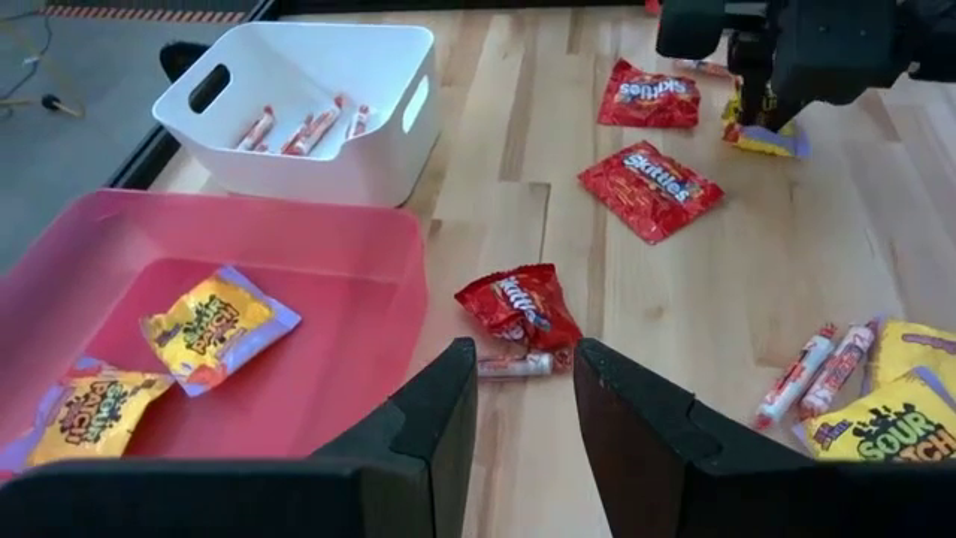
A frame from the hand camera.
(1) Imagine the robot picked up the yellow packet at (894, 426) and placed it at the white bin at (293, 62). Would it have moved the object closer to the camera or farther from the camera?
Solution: farther
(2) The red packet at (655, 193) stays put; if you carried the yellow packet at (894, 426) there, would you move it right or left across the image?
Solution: left
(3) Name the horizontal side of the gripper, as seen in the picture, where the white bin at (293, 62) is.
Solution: left
